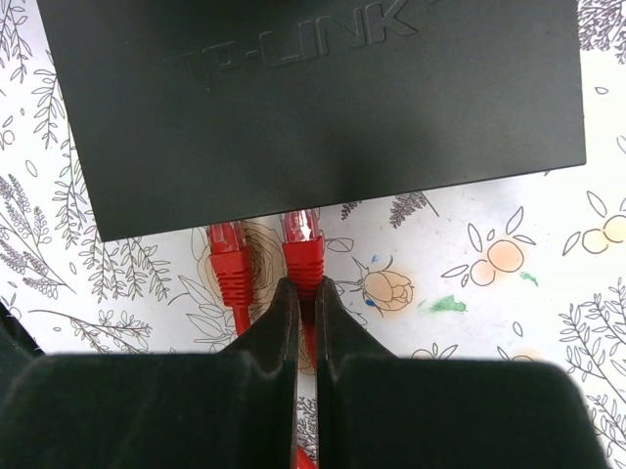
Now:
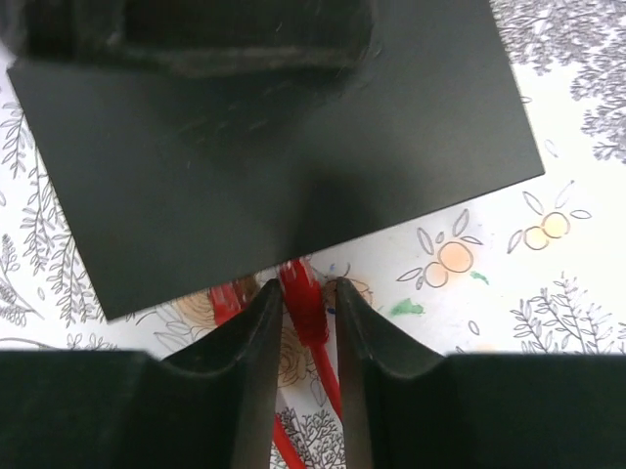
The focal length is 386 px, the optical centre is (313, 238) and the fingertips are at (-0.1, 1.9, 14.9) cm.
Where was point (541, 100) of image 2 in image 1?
[617, 93]
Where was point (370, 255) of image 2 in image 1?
[415, 249]
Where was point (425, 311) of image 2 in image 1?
[468, 309]
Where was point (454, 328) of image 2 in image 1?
[497, 328]
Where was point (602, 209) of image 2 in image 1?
out of view
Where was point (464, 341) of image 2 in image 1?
[506, 342]
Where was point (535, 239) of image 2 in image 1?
[594, 242]
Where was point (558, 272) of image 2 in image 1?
[615, 278]
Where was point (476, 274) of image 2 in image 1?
[526, 274]
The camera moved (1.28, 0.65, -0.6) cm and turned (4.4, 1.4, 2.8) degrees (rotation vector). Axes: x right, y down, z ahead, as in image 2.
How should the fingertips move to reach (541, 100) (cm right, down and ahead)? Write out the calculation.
In image 1: (617, 93)
Lens distortion: small
Without the rotation = (617, 93) rotated by (-4.4, -1.4, -2.8) degrees = (588, 115)
Disparity in x = 588 - 541 = 47 px
Pixels from centre = 588 - 313 = 275 px
Depth = (focal length · move right - pixels from centre · move ahead) / disparity = (386 · 1.28 - 275 · (-0.6)) / 47 = (494.08 - (-165)) / 47 = 659.08 / 47 = 14.0 cm
Right of the camera ≈ 8.4 cm
Down from the camera ≈ -5.1 cm
From the fingertips = (right, down, depth) - fingertips = (8.4, -5.1, 14.0) - (-0.1, 1.9, 14.9) = (8.5, -7.0, -0.9) cm
Would the fingertips close on that exact spot? no
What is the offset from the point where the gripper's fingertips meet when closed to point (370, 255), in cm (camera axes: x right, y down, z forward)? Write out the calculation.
In image 1: (415, 249)
Lens distortion: small
Without the rotation = (415, 249) rotated by (-4.4, -1.4, -2.8) degrees = (407, 274)
Disparity in x = 407 - 370 = 37 px
Pixels from centre = 407 - 313 = 94 px
Depth = (focal length · move right - pixels from centre · move ahead) / disparity = (386 · 1.28 - 94 · (-0.6)) / 37 = (494.08 - (-56.4)) / 37 = 550.48 / 37 = 14.9 cm
Right of the camera = (x - centre x) · depth / focal length = (370 - 313) · 14.9 / 386 = 2.2 cm
Down from the camera = (y - centre y) · depth / focal length = (255 - 238) · 14.9 / 386 = 0.7 cm
From the fingertips = (right, down, depth) - fingertips = (2.2, 0.7, 14.9) - (-0.1, 1.9, 14.9) = (2.3, -1.2, 0.0) cm
Would the fingertips close on that exact spot? maybe
